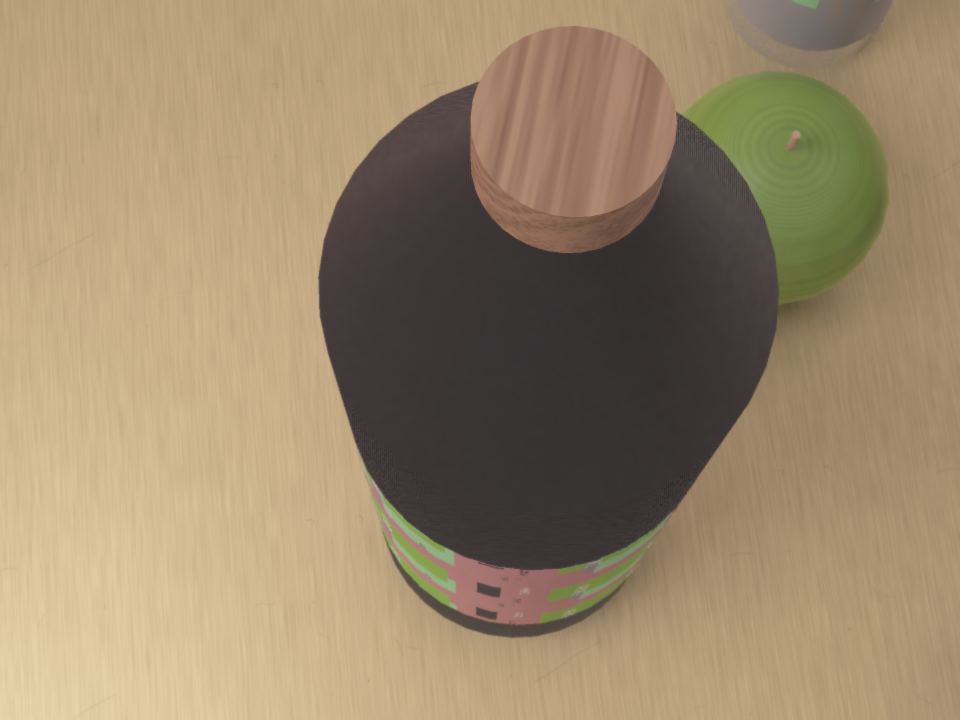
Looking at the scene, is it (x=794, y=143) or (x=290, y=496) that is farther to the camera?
(x=290, y=496)

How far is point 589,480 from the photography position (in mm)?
301

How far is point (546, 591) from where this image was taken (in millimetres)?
420

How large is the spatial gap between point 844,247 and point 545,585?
0.166 metres

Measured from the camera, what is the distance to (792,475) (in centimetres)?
54.6

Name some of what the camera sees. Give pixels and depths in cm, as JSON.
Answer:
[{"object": "bottle", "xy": [542, 327], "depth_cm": 27.2}]

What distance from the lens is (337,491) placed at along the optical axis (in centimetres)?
54.3

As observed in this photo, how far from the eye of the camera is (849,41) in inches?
22.29

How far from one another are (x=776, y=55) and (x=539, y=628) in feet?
0.714

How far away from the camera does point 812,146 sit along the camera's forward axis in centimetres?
50.2

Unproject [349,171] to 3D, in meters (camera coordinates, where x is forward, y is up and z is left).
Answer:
(0.572, 0.065, 0.045)

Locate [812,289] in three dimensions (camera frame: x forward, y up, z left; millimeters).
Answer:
(521, 22, -104)

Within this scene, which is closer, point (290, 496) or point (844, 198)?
point (844, 198)

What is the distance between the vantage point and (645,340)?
0.279 metres

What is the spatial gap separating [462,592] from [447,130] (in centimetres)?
18.8

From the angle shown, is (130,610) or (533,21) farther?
(533,21)

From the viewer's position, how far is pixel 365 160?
1.059 feet

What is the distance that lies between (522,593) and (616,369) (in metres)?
0.152
